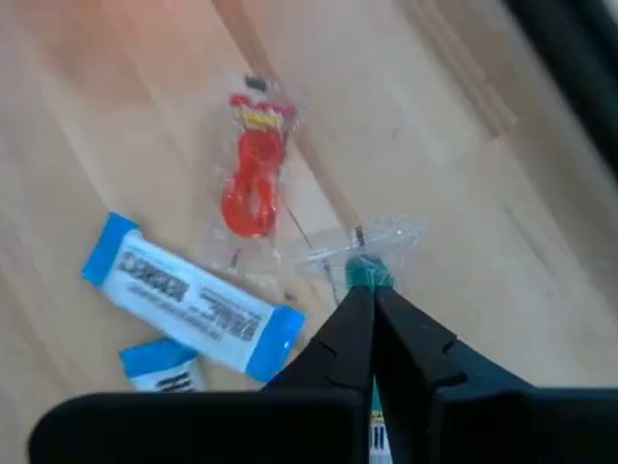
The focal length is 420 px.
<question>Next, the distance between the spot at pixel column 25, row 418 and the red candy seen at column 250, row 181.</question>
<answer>15.8 centimeters</answer>
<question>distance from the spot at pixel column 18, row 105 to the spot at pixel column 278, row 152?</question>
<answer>13.0 centimeters</answer>
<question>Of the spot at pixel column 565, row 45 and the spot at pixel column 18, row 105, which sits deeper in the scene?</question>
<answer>The spot at pixel column 18, row 105</answer>
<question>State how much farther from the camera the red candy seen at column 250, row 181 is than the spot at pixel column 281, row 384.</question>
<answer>11.1 centimeters</answer>
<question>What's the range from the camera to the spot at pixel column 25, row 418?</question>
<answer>20.4 centimeters</answer>
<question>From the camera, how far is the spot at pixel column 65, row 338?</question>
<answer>19.8 centimeters</answer>
